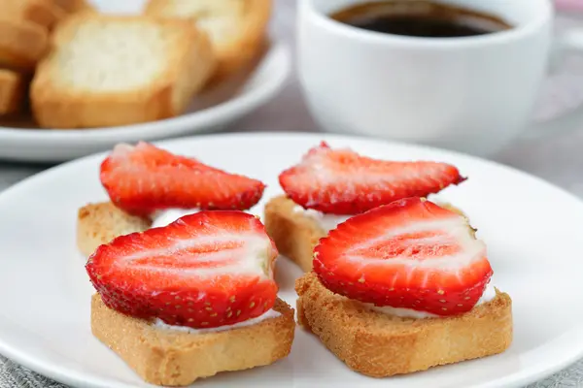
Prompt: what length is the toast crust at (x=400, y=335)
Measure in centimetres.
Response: around 4.8 centimeters

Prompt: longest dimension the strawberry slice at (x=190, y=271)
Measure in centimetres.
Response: around 4.1 centimeters

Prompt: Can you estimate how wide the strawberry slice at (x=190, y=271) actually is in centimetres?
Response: around 2.5 centimeters

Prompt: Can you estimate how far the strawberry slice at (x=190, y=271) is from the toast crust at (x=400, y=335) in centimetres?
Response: around 4.9 centimeters

